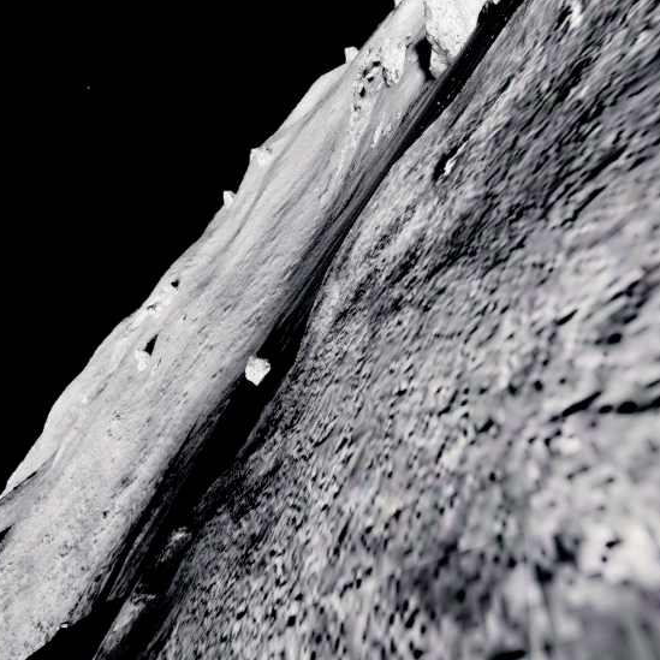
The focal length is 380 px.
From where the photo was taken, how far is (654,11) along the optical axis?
1.03 m

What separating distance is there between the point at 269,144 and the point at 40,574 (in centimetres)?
7132

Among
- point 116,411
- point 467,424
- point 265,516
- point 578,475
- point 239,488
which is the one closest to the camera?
point 578,475

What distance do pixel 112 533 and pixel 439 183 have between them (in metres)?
36.5

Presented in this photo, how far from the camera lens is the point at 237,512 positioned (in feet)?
7.20

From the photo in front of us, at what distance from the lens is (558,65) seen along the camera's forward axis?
1.38 meters

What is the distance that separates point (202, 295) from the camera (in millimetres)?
53353

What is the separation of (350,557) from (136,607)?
2.69 m

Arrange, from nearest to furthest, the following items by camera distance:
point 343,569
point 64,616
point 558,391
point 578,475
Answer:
point 578,475 < point 558,391 < point 343,569 < point 64,616

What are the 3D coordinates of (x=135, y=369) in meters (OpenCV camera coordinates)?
(-29.44, 5.93, 60.35)

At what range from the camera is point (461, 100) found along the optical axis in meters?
2.25

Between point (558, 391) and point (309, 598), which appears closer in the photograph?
point (558, 391)

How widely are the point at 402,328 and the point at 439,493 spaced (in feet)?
2.25

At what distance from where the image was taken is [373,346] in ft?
5.31

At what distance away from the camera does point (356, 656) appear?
0.88 m

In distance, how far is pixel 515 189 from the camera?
1235 mm

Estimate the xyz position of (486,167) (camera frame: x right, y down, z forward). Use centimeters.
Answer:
(63, -65, 149)

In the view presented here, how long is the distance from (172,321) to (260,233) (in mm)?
22398

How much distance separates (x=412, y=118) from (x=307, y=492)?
20150 millimetres

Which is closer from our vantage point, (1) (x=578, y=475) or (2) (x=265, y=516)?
(1) (x=578, y=475)

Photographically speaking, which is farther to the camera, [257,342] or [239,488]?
[257,342]

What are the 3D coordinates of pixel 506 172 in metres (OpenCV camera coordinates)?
(0.64, -0.57, 1.34)

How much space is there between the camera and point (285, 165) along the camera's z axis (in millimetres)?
53856
